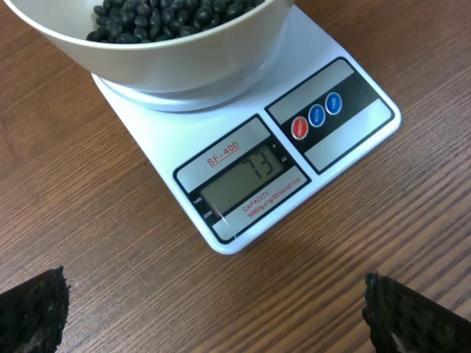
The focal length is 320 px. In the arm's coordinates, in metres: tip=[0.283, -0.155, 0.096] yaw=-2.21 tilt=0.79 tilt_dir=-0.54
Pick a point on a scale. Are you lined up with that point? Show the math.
Scale: pixel (245, 153)
Going straight down, the gripper lands at: (237, 288)
Gap right in the image ≈ 0.007 m
Gap up in the image ≈ 0.081 m
Image right, in the arm's axes = (cos(yaw), sin(yaw)) = (cos(-2.21), sin(-2.21)) = (-0.597, -0.803)
Image up, in the arm's axes = (-sin(yaw), cos(yaw)) = (0.803, -0.597)
Move = gap right × image right + gap up × image up = 0.007 × (-0.597, -0.803) + 0.081 × (0.803, -0.597) = (0.061, -0.054) m
New position = tip + move = (0.283, -0.155) + (0.061, -0.054) = (0.344, -0.209) m
Distance to move = √(0.061² + (-0.054)²) = 0.081 m
Lined up (within 0.02 m)? 0.081 ≥ 0.02, so no
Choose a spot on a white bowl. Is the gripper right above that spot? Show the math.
White bowl: pixel (176, 65)
Going straight down, the gripper lands at: (237, 288)
Gap right in the image ≈ -0.023 m
Gap up in the image ≈ 0.096 m
Image right, in the arm's axes = (cos(yaw), sin(yaw)) = (cos(-2.21), sin(-2.21)) = (-0.597, -0.803)
Image up, in the arm's axes = (-sin(yaw), cos(yaw)) = (0.803, -0.597)
Move = gap right × image right + gap up × image up = -0.023 × (-0.597, -0.803) + 0.096 × (0.803, -0.597) = (0.091, -0.039) m
New position = tip + move = (0.283, -0.155) + (0.091, -0.039) = (0.374, -0.194) m
Distance to move = √(0.091² + (-0.039)²) = 0.099 m
Lined up (within 0.02 m)? 0.099 ≥ 0.02, so no
